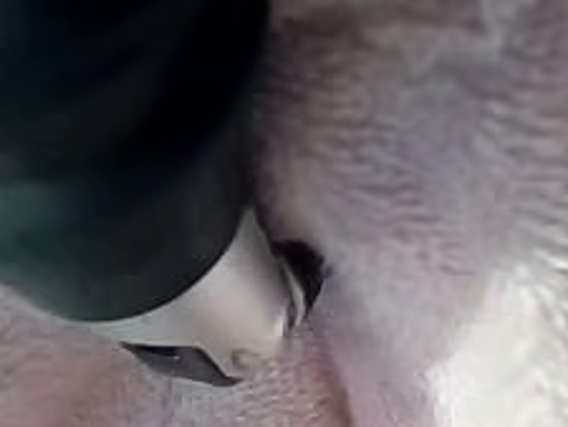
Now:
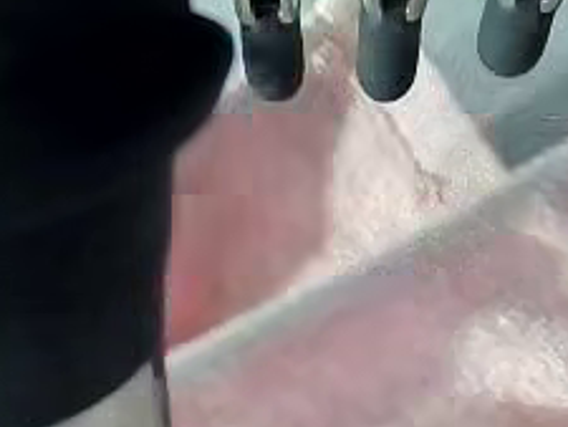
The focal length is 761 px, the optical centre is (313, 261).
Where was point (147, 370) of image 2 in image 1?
on the gripper
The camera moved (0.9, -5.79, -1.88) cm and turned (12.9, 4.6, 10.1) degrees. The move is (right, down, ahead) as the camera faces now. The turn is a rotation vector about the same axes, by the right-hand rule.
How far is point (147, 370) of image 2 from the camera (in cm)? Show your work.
In image 1: it moves with the camera, so can't triangulate
Depth ≈ 7.0 cm
